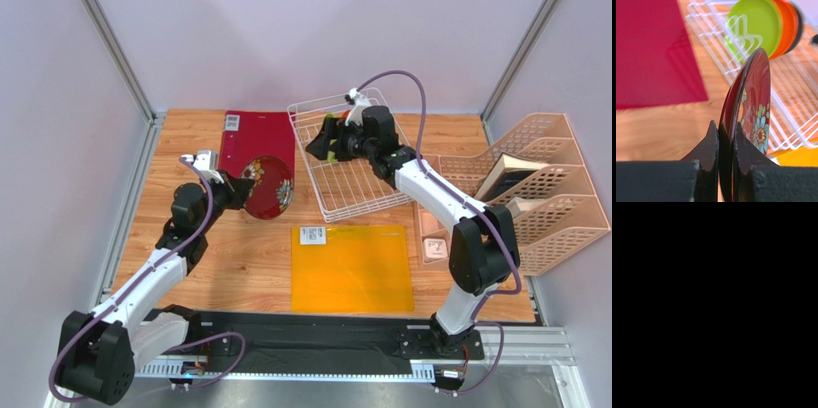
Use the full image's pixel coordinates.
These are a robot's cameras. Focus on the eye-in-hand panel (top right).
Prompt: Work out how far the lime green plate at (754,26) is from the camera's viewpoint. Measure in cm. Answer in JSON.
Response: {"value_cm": 42.0}

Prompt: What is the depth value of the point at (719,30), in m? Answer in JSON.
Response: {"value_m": 0.512}

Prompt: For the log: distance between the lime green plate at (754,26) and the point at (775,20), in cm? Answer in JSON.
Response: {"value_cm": 5.1}

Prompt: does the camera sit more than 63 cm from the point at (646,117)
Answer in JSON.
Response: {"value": false}

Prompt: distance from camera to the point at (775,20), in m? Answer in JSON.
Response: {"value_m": 0.388}

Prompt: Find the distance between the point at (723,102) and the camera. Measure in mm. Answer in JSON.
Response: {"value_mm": 407}

